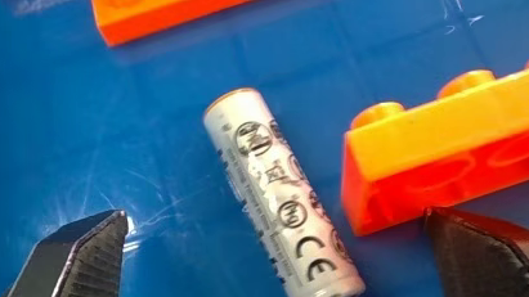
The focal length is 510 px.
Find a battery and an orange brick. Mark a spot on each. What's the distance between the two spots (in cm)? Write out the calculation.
Battery: pixel (314, 266), depth ≈ 9.8 cm
Orange brick: pixel (492, 134), depth ≈ 8.4 cm
Difference in the image plane ≈ 3.6 cm
Depth difference = 9.8 - 8.4 = 1.4 cm
Total distance = sqrt(difference in the image plane^2 + depth difference^2) = sqrt(3.6^2 + 1.4^2) = 3.9 cm
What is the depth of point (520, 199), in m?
0.10
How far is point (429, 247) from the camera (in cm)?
10.0
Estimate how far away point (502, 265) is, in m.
0.07
